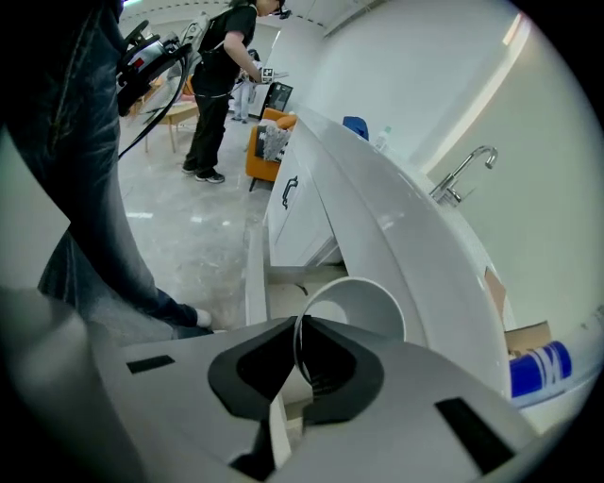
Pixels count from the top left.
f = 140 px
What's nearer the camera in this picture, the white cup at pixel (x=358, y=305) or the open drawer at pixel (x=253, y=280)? The white cup is closer.
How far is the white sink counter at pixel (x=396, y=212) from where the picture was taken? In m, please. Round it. 0.10 m.
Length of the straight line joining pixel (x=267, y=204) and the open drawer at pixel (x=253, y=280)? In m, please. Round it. Close to 1.15 m.
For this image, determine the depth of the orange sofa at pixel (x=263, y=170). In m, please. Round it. Its depth is about 1.06 m.
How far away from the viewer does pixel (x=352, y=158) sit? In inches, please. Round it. Depth: 6 in.
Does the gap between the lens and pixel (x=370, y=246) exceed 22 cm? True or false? false
